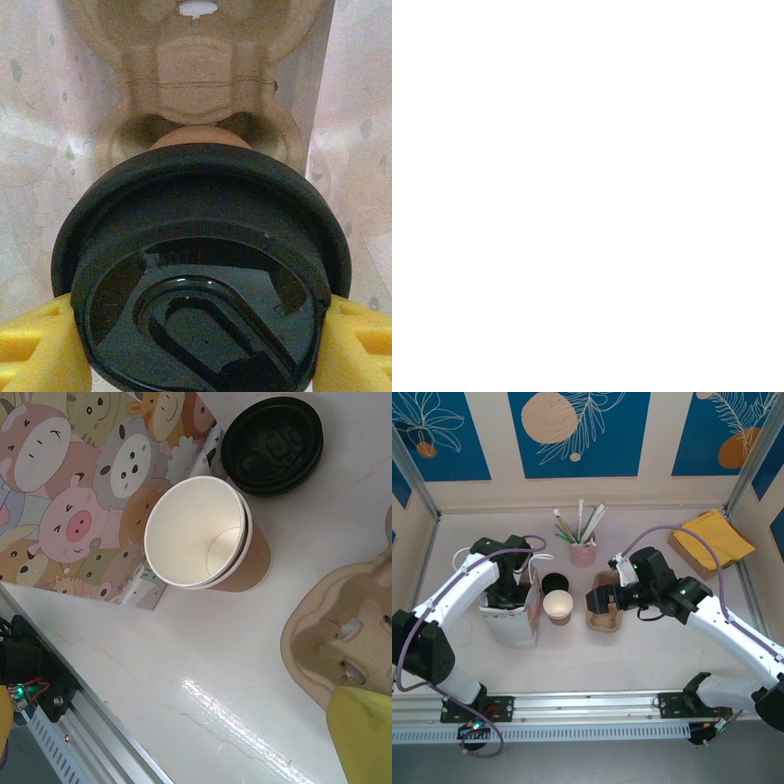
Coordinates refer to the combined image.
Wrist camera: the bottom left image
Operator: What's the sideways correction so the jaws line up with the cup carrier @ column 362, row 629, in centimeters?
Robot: right 15.2
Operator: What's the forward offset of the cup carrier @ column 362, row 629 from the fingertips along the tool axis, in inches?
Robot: 5.5
